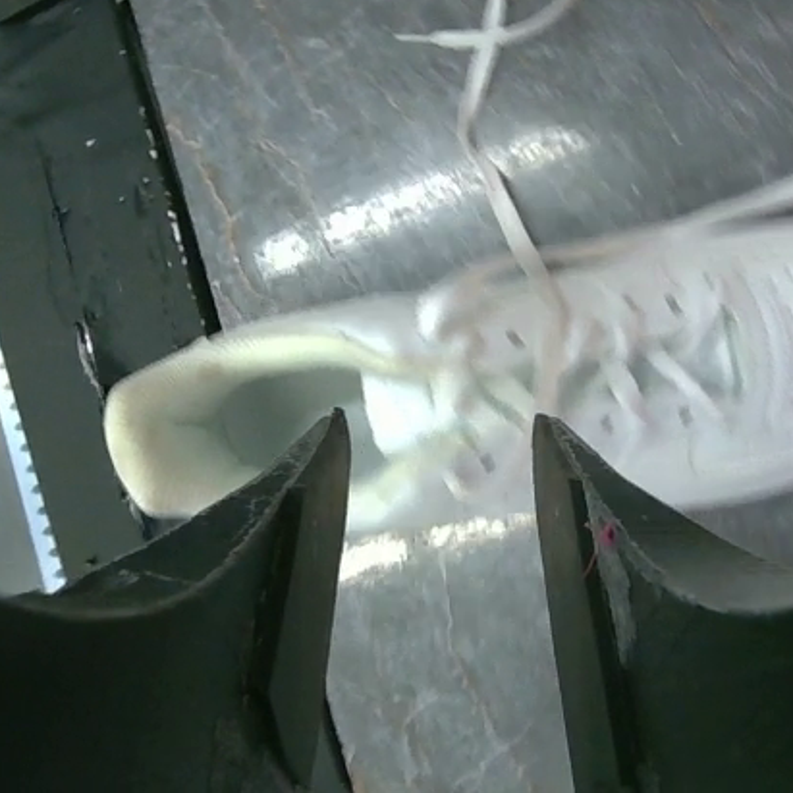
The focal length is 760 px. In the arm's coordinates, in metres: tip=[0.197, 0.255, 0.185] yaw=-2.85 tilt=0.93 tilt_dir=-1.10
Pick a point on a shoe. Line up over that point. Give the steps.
Shoe: at (743, 363)
Going straight down, the gripper lands at: (499, 413)
Gap right in the picture ~ 0.071 m
Gap up in the picture ~ 0.013 m
Picture right, in the arm's axes = (cos(yaw), sin(yaw)) = (cos(-2.85), sin(-2.85)) = (-0.958, -0.287)
Picture up, in the arm's axes = (-sin(yaw), cos(yaw)) = (0.287, -0.958)
Move = gap right * picture right + gap up * picture up = 0.071 * (-0.958, -0.287) + 0.013 * (0.287, -0.958) = (-0.064, -0.033) m
Target = tip + move = (0.197, 0.255) + (-0.064, -0.033) = (0.133, 0.222) m
Length of the move = sqrt((-0.064)**2 + (-0.033)**2) = 0.072 m
Lined up already (within 0.02 m)? 0.072 >= 0.02, so no
